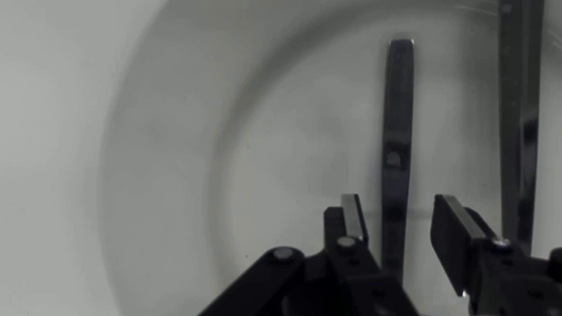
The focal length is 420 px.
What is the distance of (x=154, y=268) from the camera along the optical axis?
17.9cm

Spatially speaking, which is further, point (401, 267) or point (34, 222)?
point (34, 222)

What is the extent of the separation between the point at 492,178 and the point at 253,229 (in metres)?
0.10

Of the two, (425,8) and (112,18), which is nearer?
(425,8)

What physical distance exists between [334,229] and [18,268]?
0.16 meters

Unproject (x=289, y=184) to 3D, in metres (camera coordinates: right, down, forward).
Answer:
(0.004, 0.012, 0.180)

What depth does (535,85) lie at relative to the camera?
153 millimetres

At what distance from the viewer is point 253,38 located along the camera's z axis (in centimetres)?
16.9

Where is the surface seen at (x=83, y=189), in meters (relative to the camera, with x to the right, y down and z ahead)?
(-0.090, 0.015, 0.199)

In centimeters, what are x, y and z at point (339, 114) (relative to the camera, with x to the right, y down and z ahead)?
(2.5, -1.8, 17.5)

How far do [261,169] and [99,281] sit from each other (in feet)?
0.31

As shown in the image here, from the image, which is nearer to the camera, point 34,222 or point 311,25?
point 311,25

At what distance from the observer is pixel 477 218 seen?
138mm

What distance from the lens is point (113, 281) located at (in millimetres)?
176

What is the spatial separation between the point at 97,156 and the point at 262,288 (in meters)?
0.12

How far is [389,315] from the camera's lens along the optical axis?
8.5cm

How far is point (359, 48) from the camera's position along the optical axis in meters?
0.17

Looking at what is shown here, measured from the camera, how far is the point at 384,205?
173 millimetres

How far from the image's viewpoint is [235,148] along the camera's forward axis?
0.594 feet

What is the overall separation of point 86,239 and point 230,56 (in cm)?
10.9

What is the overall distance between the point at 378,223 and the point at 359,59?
69mm
